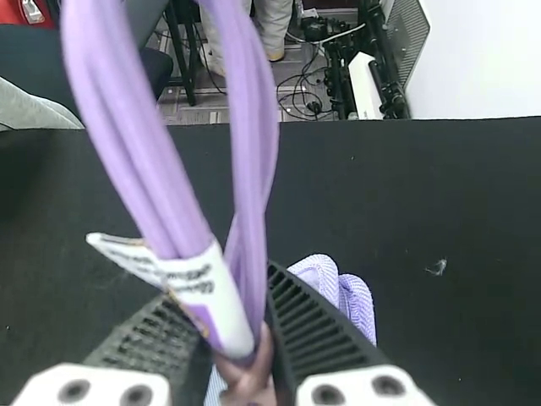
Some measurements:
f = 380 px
Operator: Assess if the point at (127,312) is at a larger distance from the camera than the point at (367,131).
Robot: No
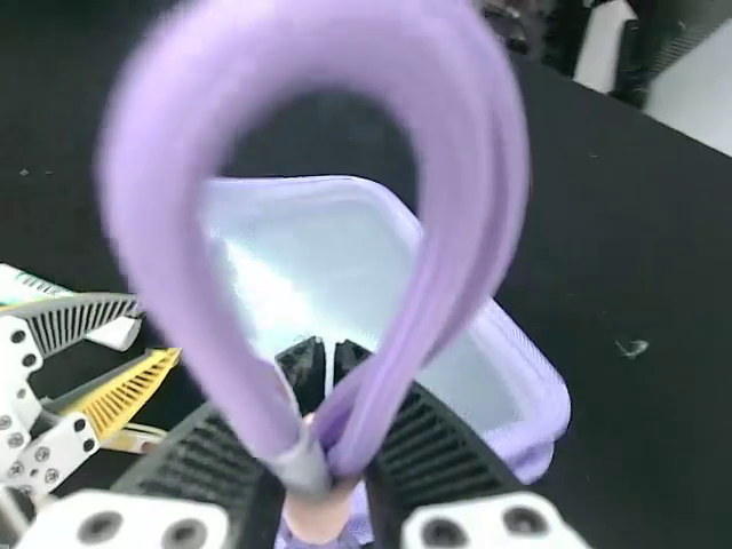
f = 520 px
Operator: Assess if the point at (620,383) is at a larger distance from the camera than the point at (119,416).
Robot: Yes
